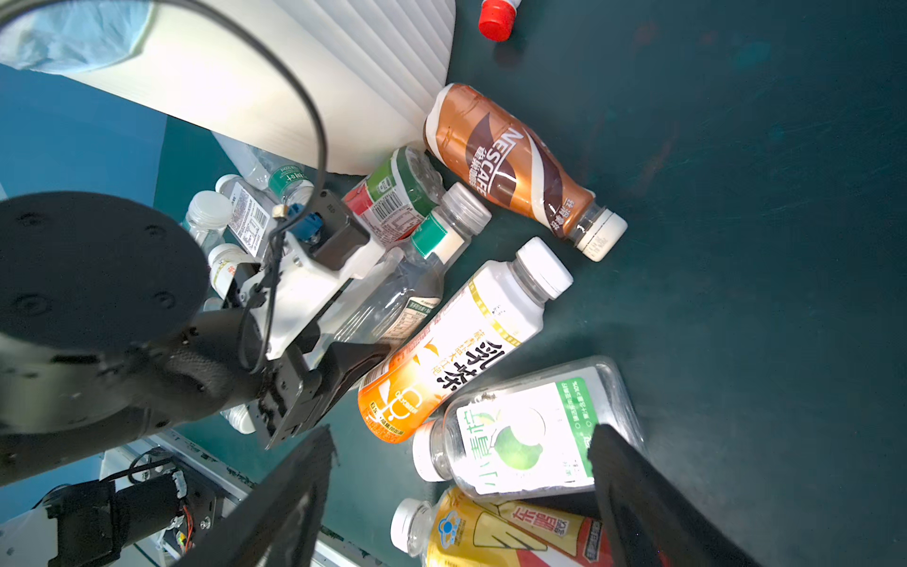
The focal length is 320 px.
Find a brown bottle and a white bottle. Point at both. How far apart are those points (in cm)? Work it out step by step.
Brown bottle: at (489, 148), depth ~ 22.3 cm
White bottle: at (209, 213), depth ~ 37.1 cm
Difference in the image plane ~ 31.2 cm
Depth difference = 37.1 - 22.3 = 14.8 cm
Straight-line distance = sqrt(difference in the image plane**2 + depth difference**2) = sqrt(31.2**2 + 14.8**2) = 34.5 cm
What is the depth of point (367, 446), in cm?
31.6
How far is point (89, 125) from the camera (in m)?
0.554
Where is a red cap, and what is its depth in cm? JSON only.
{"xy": [502, 20], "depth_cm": 27.0}
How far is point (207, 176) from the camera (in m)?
0.531
